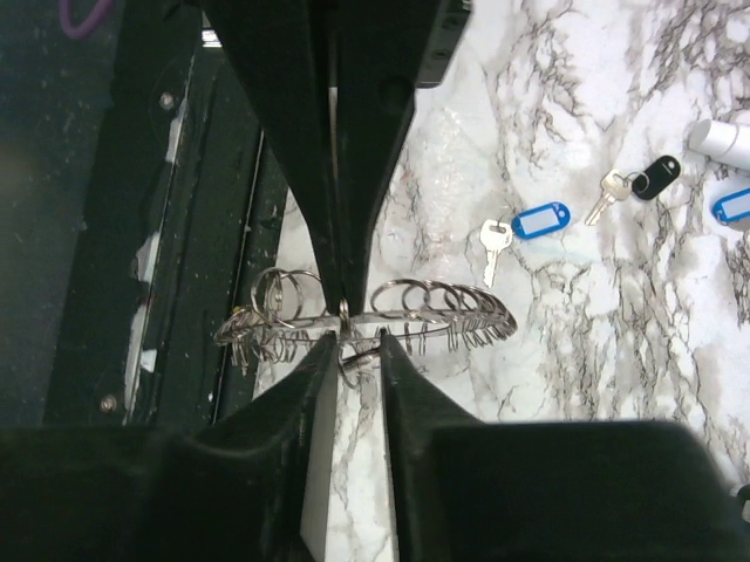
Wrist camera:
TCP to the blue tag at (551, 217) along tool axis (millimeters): 195
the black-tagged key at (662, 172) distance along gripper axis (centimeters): 22.8
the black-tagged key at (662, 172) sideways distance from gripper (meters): right 0.242
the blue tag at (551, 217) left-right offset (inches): right 5.8
